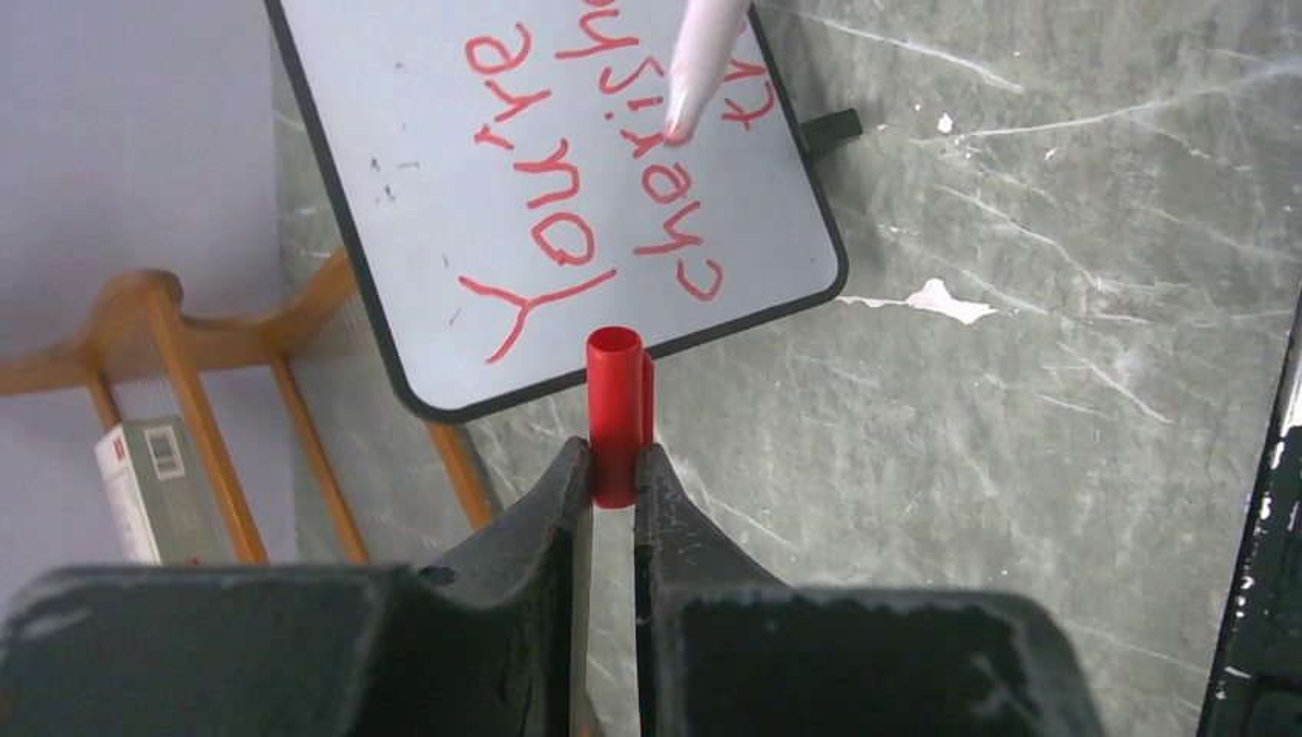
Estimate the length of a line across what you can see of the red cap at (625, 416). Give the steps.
Actual size ≈ 1.3 cm
Endpoints: (589, 418), (652, 416)
Size in pixels = √((652 - 589)² + (418 - 416)²) = 63 px
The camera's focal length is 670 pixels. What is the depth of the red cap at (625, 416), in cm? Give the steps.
Distance = focal length · actual size / size in pixels = 670 · 1.3 / 63 = 13.8 cm
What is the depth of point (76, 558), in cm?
52.0
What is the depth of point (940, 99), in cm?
30.4
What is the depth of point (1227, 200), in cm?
25.5
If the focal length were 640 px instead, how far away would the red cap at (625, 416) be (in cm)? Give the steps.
Distance = focal length · actual size / size in pixels = 640 · 1.3 / 63 = 13.2 cm
